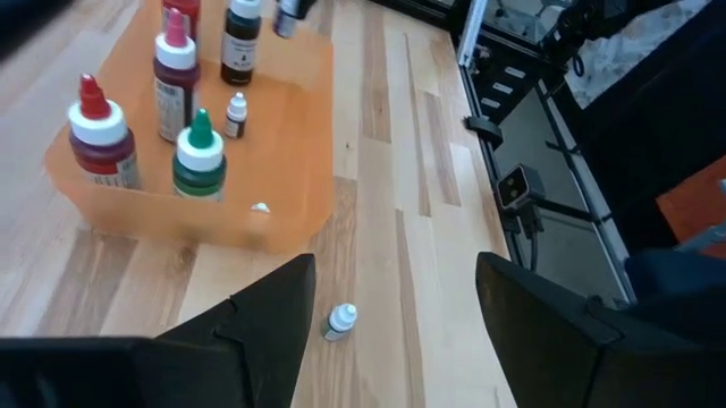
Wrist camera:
Q: What is the lateral distance, with direction, from the gripper tips to the orange tray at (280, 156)? No need to be exact.
A: Left: 99mm.
Q: Which is closer to your fingertips, the green-topped bottle or the white cap at (99, 132)?
A: The green-topped bottle.
Q: How far off is the orange tray from whoever took this picture? No need to be exact.
A: 381mm.
